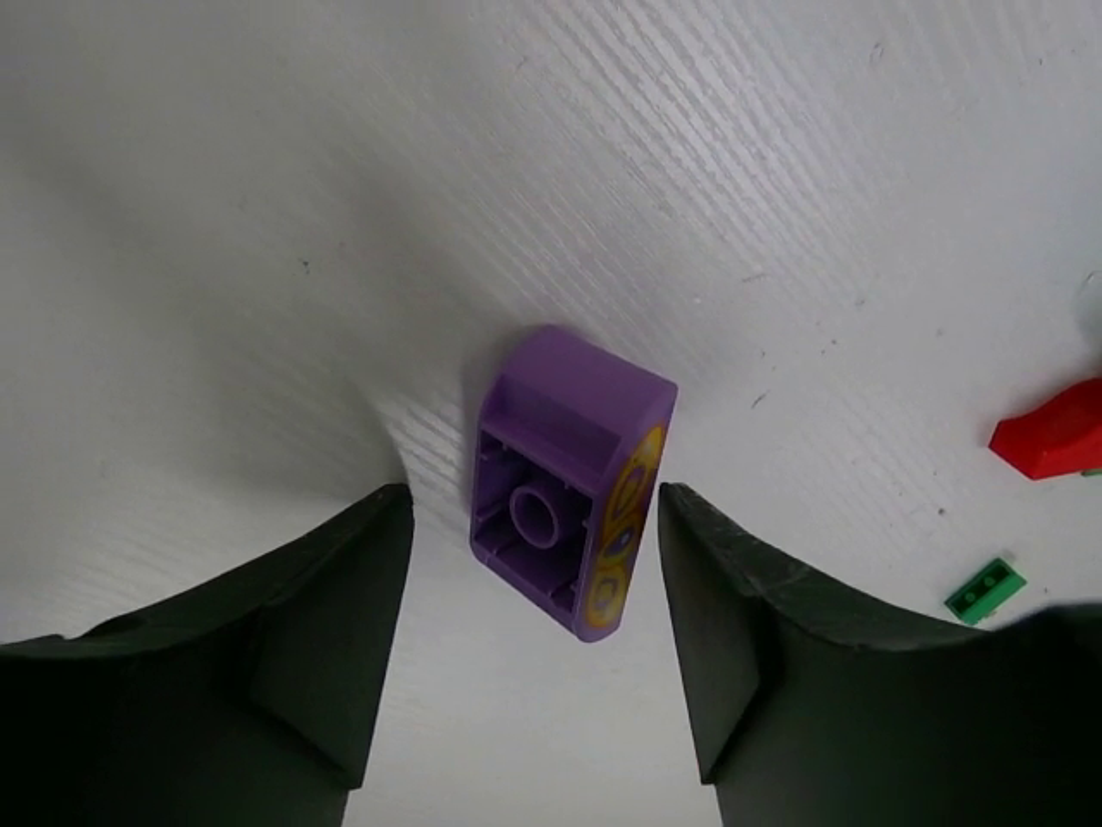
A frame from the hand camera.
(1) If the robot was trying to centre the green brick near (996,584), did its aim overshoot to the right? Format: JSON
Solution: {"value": "no"}
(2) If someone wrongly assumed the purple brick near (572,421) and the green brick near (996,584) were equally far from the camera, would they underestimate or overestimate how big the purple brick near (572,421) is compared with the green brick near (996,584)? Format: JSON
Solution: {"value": "overestimate"}
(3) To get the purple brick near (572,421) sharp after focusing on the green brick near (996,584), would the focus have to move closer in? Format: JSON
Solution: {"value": "yes"}
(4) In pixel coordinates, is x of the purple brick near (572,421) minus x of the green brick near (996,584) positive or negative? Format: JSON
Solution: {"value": "negative"}
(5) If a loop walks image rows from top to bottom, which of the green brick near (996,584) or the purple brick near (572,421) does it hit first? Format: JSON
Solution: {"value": "the purple brick"}
